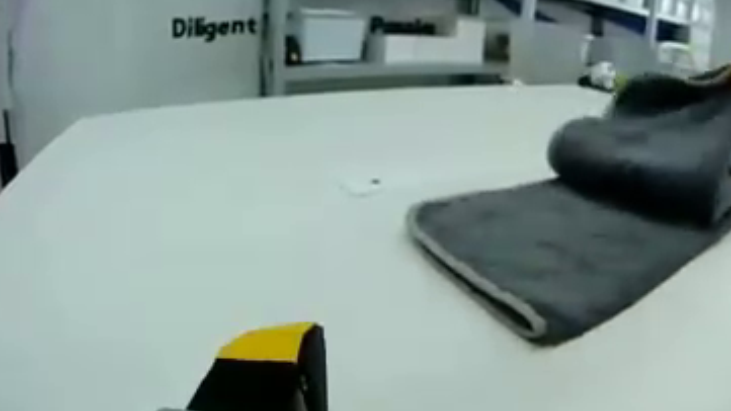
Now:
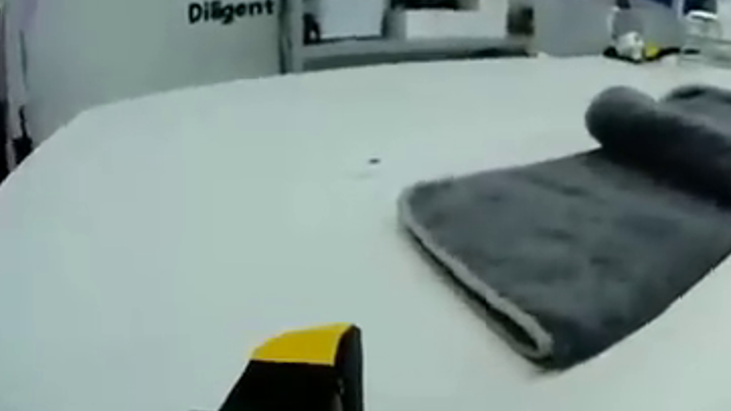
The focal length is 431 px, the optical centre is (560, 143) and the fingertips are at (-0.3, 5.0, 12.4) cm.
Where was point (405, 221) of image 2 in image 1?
[414, 233]
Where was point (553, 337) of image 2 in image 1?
[547, 320]
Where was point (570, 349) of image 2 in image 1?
[561, 330]
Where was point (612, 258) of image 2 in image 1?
[594, 261]
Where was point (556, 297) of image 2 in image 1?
[548, 290]
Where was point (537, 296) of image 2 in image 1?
[533, 290]
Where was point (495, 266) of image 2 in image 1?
[495, 267]
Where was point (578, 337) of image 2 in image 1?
[567, 320]
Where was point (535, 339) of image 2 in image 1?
[531, 322]
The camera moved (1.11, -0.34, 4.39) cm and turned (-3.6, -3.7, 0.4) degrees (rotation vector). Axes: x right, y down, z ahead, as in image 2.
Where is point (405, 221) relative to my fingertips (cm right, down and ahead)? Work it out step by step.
Same point in image 1: (414, 233)
Lens distortion: small
Corrected for the turn = (414, 233) rotated by (3.6, 3.7, -0.4) degrees = (446, 204)
Disparity in x = 446 - 405 = 41 px
Pixels from centre = 446 - 560 = -114 px
Depth = (focal length * move right - pixels from centre * move ahead) / disparity = (431 * 1.11 - (-114) * 4.39) / 41 = (478.41 - (-500.46)) / 41 = 978.87 / 41 = 23.9 cm
Right of the camera ~ -9.1 cm
Down from the camera ~ 4.6 cm
Offset = (right, down, depth) - fingertips = (-9.1, 4.6, 23.9) - (-0.3, 5.0, 12.4) = (-8.8, -0.4, 11.5) cm
Would the fingertips close on that exact spot? no
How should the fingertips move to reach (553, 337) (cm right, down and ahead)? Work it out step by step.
Same point in image 1: (547, 320)
Lens distortion: small
Corrected for the turn = (547, 320) rotated by (3.6, 3.7, -0.4) degrees = (576, 289)
Disparity in y = 289 - 337 = -48 px
Pixels from centre = 289 - 143 = 146 px
Depth = (focal length * move down - pixels from centre * move ahead) / disparity = (431 * (-0.34) - 146 * 4.39) / (-48) = (-146.54 - 640.94) / (-48) = -787.48 / (-48) = 16.4 cm
Right of the camera ~ -0.3 cm
Down from the camera ~ 7.9 cm
Offset = (right, down, depth) - fingertips = (-0.3, 7.9, 16.4) - (-0.3, 5.0, 12.4) = (0.0, 2.9, 4.0) cm
Would the fingertips close on that exact spot? no
